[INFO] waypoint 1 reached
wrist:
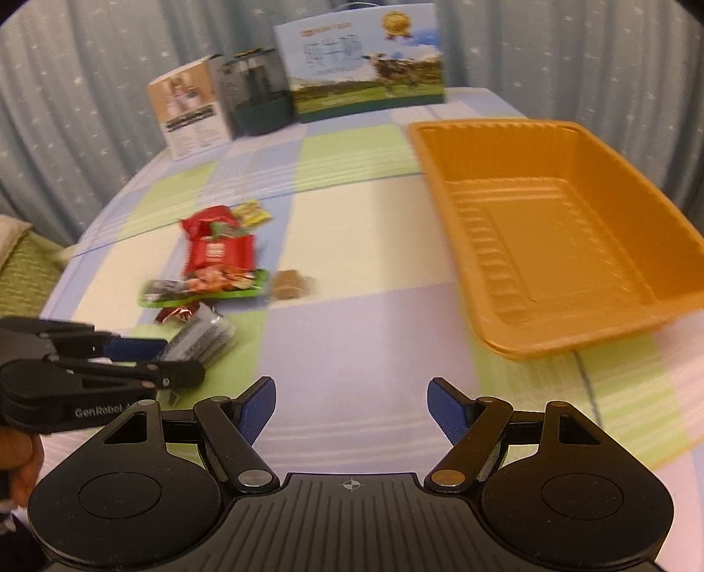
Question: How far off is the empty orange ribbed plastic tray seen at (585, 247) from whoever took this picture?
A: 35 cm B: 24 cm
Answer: B

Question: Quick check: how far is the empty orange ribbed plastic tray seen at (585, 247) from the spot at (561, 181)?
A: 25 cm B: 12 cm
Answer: B

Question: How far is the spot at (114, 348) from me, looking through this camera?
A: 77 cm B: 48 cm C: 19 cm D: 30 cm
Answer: C

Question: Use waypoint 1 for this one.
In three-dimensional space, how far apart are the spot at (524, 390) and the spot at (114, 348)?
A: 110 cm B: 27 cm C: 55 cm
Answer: B

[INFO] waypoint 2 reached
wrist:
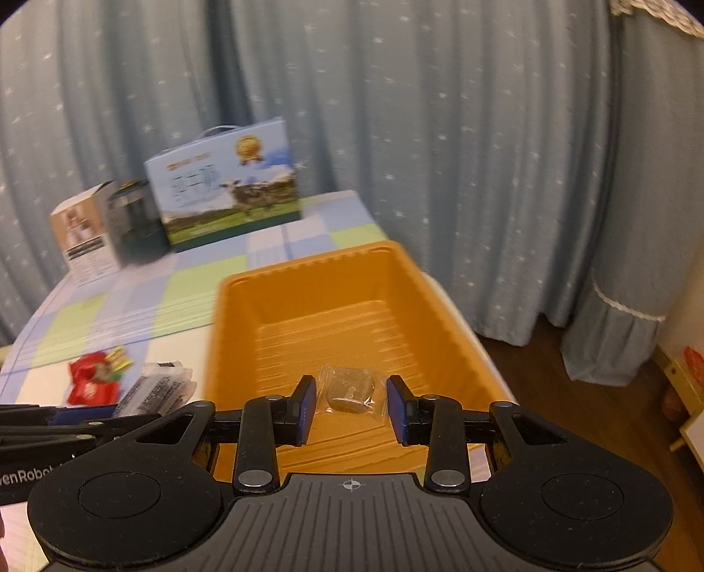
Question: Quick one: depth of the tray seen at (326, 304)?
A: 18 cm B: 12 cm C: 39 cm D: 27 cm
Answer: C

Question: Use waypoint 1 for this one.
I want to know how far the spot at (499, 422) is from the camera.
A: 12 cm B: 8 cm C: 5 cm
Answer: B

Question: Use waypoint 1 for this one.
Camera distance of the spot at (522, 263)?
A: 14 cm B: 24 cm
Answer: B

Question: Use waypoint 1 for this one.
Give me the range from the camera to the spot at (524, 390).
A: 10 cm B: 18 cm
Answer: B

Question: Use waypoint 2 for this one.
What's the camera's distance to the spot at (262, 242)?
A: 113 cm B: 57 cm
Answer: B

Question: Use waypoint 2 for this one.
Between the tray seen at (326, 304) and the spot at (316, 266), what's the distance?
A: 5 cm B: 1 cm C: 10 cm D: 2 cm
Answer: A

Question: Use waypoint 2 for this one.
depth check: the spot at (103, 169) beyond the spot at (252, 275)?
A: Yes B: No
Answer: A

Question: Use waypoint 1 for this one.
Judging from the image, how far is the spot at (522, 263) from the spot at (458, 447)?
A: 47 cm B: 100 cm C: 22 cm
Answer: C

